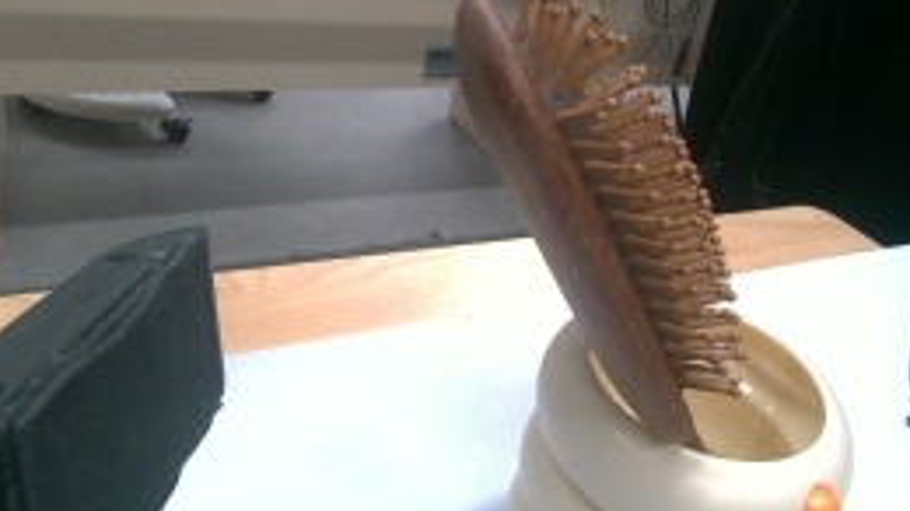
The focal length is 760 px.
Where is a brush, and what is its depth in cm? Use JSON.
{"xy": [575, 131], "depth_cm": 16.0}
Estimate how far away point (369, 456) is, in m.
0.32
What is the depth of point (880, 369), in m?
0.43
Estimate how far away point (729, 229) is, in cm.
58.9
